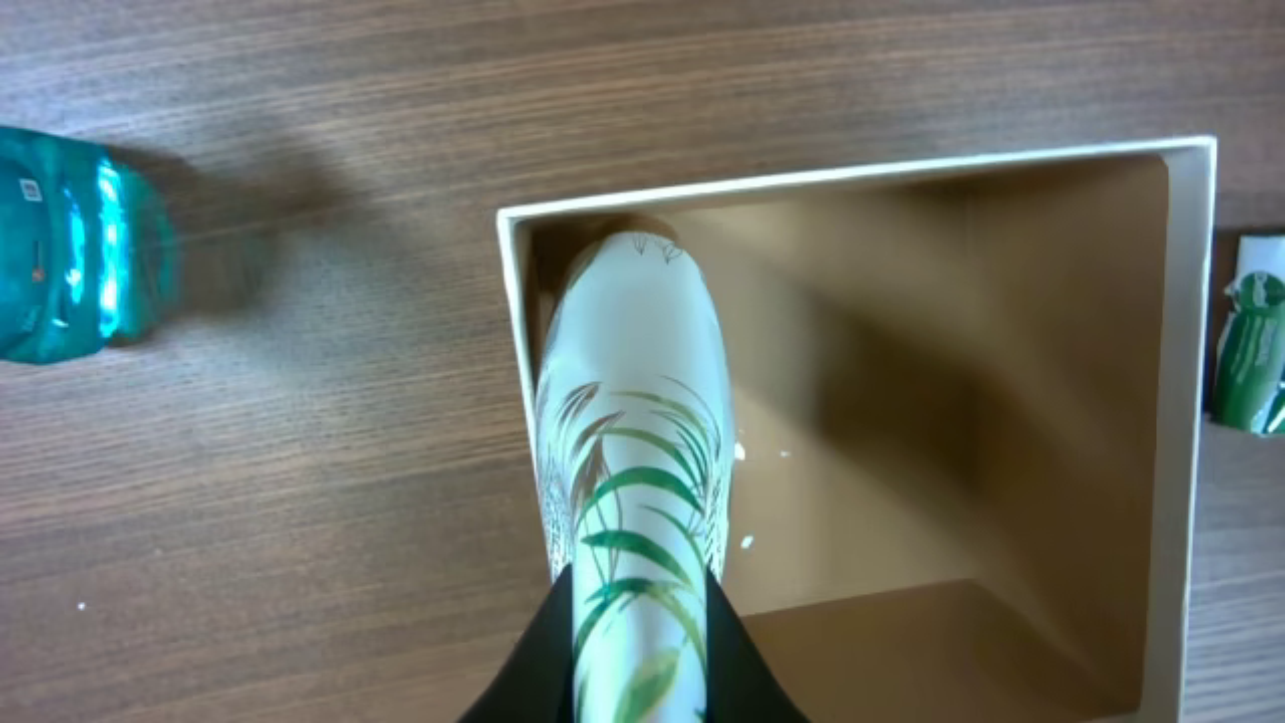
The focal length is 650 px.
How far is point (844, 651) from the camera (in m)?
0.268
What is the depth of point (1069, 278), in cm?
21.8
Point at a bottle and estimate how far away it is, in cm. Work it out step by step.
Position in the image: (87, 231)
Endpoints: (88, 143), (88, 354)
Apparent size = 354 - 143 = 211 px
Physical size ~ 7.2 cm
Depth = focal length * physical size / apparent size = 650 * 7.2 / 211 = 22.2 cm
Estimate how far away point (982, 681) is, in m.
0.238
